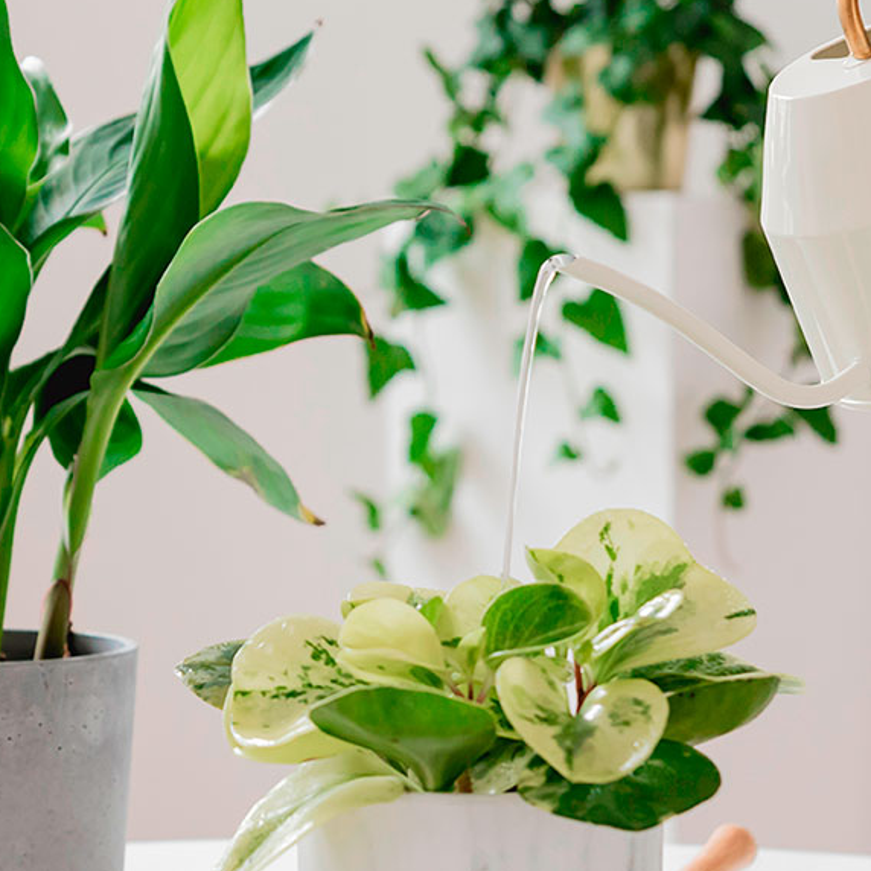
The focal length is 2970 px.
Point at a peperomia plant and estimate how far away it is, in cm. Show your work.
Location: (494, 692)
Endpoints: (229, 737), (786, 678)
Size in the image = sqrt((786 - 229)**2 + (737 - 678)**2) = 560 px
Actual size ~ 21.7 cm
Distance from the camera = focal length * actual size / size in the image = 2970 * 21.7 / 560 = 115.1 cm
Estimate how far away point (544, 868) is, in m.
1.14
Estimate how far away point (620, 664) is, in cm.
116.6
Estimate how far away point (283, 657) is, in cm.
116.7
